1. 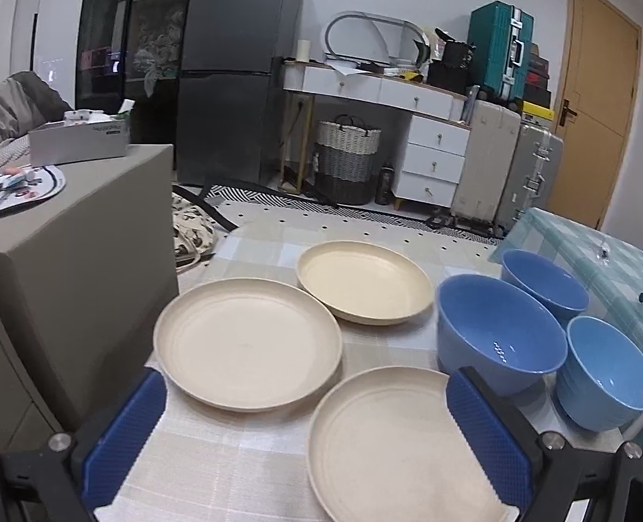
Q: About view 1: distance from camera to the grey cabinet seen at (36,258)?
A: 24.2 centimetres
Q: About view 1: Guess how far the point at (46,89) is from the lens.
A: 65.6 centimetres
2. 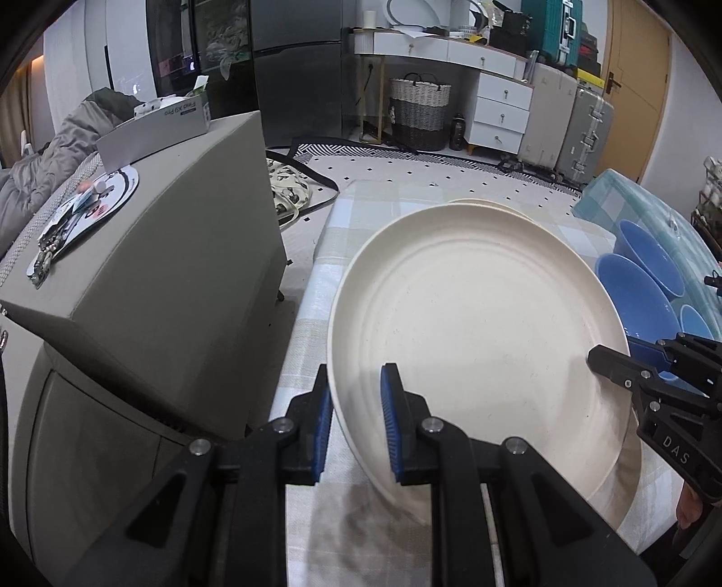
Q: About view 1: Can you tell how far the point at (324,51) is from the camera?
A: 177.1 centimetres
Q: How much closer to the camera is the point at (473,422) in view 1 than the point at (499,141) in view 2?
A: 122.5 centimetres
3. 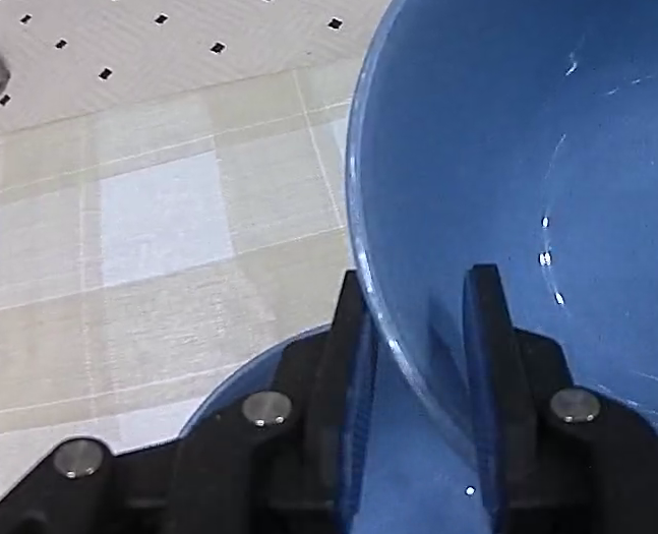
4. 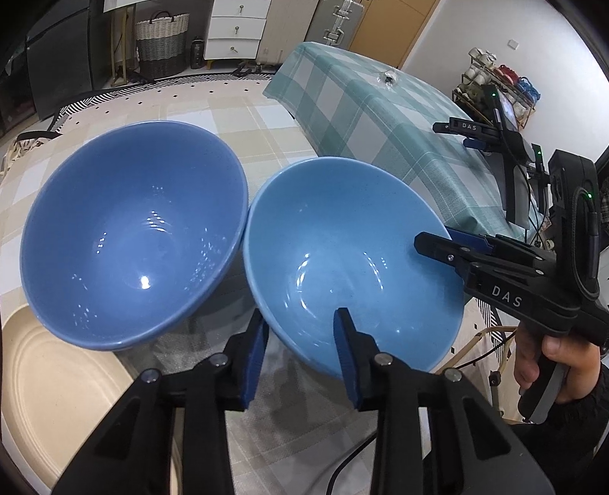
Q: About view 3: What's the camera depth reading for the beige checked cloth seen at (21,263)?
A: 34.3 centimetres
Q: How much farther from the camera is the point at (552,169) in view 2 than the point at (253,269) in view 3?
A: 100.9 centimetres
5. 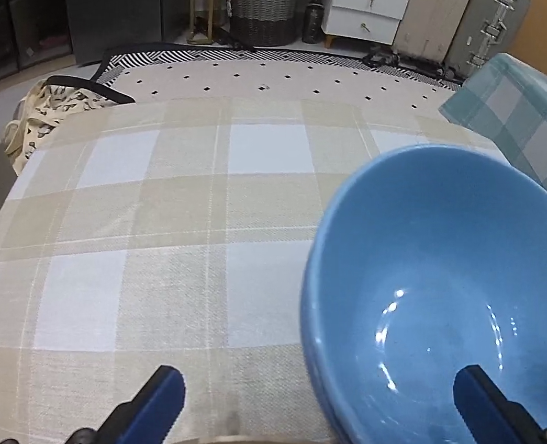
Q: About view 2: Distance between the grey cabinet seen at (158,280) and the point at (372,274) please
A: 20.1 centimetres
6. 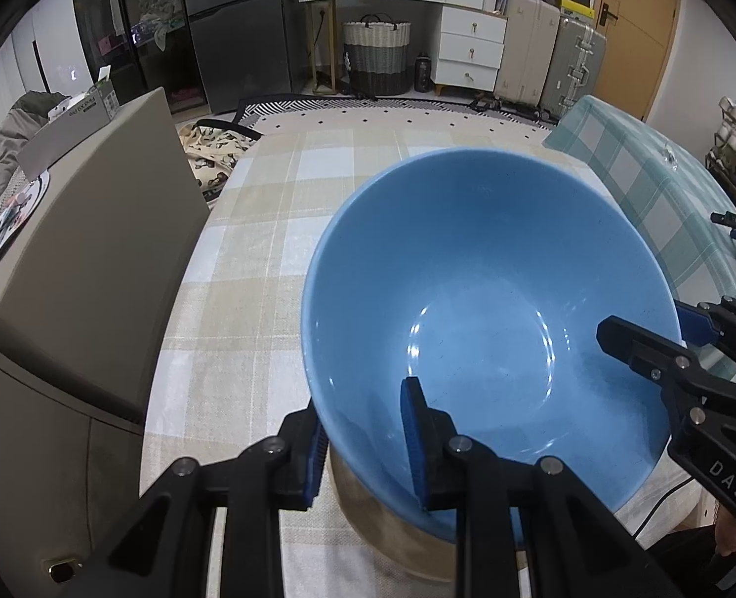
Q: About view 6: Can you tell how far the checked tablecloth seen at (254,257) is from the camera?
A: 28.1 centimetres
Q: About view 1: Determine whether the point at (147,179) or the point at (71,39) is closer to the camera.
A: the point at (147,179)
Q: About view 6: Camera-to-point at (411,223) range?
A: 14.4 centimetres
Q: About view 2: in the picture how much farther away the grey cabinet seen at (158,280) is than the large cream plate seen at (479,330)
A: 6.0 centimetres
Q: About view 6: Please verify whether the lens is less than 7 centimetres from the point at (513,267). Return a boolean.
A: false
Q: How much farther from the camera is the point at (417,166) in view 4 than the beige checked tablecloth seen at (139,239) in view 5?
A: 4.1 centimetres
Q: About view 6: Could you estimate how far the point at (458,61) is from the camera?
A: 115.7 centimetres
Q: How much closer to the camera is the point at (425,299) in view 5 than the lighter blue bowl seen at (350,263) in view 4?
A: 2.9 centimetres
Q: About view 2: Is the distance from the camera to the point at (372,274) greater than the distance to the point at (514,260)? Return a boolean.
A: false
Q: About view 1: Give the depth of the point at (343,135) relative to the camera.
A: 165.1 centimetres
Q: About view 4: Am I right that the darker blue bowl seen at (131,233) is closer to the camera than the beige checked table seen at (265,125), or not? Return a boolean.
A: true
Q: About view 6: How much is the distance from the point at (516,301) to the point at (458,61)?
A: 162.3 centimetres
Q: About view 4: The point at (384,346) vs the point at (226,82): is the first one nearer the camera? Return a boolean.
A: true
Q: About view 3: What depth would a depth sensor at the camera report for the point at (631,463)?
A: 6.8 centimetres
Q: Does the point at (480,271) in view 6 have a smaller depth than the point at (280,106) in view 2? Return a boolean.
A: true
